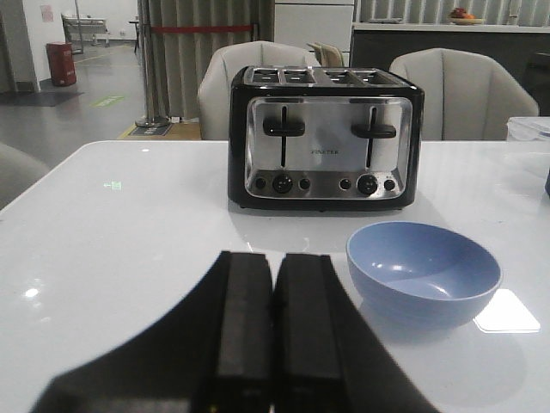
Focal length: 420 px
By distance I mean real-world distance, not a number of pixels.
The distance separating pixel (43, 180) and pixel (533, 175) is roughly 84 cm.
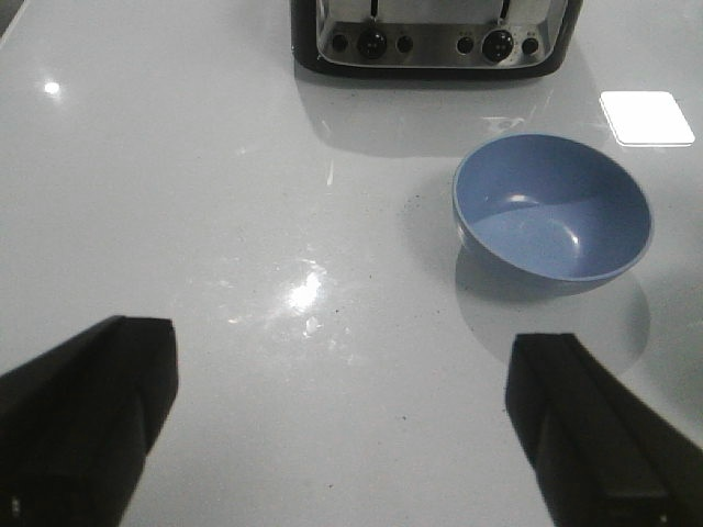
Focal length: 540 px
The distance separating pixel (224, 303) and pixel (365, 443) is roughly 14 cm.
